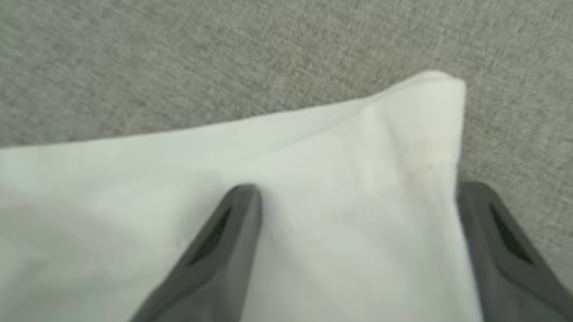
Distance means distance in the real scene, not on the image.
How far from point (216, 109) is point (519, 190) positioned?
0.231 feet

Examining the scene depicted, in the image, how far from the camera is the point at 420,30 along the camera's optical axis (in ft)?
0.39

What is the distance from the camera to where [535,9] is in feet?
0.41

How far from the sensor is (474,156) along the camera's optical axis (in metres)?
0.11

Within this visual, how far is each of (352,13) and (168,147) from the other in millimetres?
54

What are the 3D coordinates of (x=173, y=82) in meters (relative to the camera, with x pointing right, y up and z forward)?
(-0.025, 0.017, 0.114)

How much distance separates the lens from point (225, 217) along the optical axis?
0.316 feet

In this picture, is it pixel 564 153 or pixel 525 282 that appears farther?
pixel 564 153

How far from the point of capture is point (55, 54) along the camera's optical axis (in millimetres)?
114

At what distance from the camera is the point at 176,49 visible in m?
0.12

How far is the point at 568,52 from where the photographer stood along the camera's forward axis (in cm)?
12.1

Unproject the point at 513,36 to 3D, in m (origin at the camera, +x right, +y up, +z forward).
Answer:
(0.057, 0.031, 0.121)

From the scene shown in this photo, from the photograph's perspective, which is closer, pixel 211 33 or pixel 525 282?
pixel 525 282

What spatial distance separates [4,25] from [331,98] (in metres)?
0.07

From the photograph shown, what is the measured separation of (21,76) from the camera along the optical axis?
0.11m

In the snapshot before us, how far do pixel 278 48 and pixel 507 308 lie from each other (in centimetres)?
7.4

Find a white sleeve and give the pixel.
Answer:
(94, 219)
